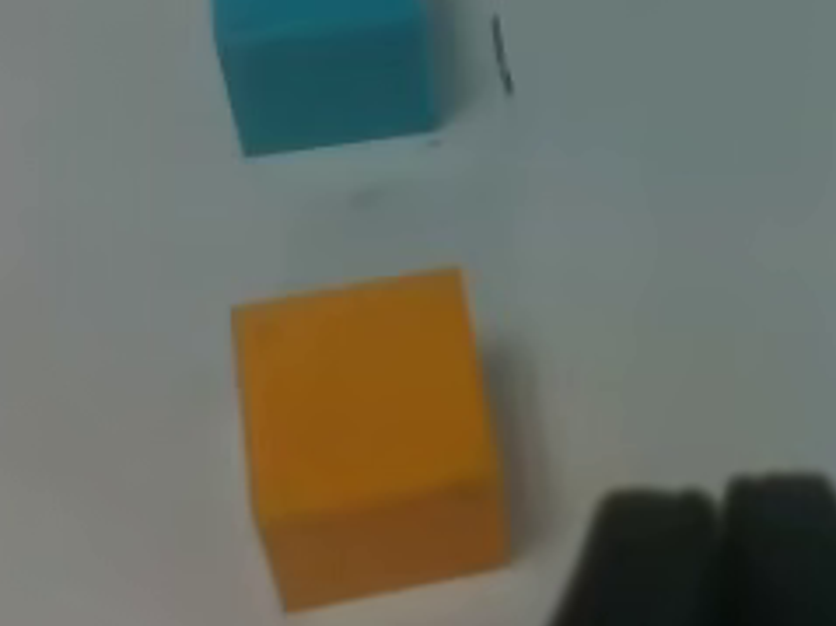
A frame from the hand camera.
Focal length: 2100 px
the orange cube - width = 0.039 m.
